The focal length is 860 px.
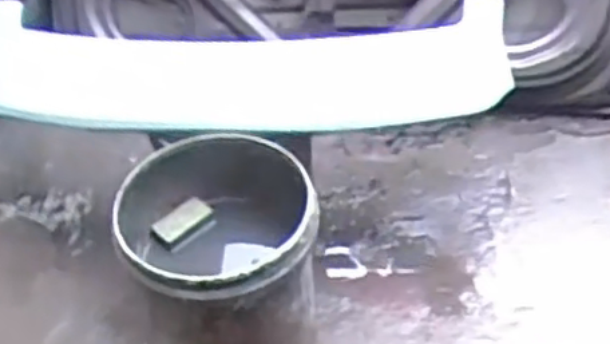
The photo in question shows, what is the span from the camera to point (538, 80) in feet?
5.711

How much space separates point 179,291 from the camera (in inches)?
48.10

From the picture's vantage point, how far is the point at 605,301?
1526 millimetres

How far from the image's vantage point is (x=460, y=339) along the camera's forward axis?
4.915ft

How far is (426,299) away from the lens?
1.562 m

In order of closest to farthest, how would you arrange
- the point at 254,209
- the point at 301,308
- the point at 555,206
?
1. the point at 301,308
2. the point at 254,209
3. the point at 555,206

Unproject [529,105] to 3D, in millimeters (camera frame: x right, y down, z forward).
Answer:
(455, -136, 1749)

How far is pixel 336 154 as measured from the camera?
174.8cm

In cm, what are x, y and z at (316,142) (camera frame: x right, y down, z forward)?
(2.3, -5.8, 171.5)

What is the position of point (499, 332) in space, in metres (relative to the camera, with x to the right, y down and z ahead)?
(0.338, 0.279, 1.494)

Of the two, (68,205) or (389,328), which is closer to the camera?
(389,328)

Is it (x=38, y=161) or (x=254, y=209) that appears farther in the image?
(x=38, y=161)

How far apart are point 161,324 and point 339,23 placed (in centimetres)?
78.9

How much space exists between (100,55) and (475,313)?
811 mm

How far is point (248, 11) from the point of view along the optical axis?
1784 mm

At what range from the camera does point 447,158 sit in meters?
1.730

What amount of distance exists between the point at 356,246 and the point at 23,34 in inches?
28.94

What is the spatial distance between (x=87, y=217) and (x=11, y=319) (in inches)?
11.23

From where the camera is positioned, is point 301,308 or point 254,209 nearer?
point 301,308

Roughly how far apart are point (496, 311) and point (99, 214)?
816 millimetres

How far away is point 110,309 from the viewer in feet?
5.201

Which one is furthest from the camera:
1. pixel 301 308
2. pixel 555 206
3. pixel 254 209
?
pixel 555 206

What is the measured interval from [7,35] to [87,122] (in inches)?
10.95
